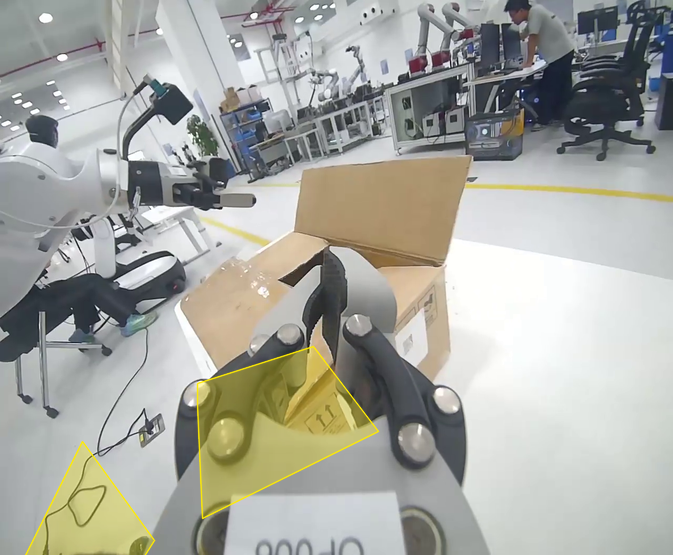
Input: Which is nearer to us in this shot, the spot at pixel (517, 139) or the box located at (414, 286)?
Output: The box located at (414, 286).
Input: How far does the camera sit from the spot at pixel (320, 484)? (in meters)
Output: 0.05 m.
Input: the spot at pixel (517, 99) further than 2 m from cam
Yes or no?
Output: Yes.
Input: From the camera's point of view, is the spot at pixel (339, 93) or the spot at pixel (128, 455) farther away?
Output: The spot at pixel (339, 93).
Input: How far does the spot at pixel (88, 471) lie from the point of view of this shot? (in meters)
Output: 1.03 m.
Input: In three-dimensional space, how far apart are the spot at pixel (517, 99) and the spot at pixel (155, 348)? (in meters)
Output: 4.06 m.
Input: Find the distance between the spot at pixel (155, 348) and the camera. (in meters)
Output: 1.65 m.
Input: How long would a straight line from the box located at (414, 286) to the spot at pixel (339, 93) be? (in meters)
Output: 5.87 m.
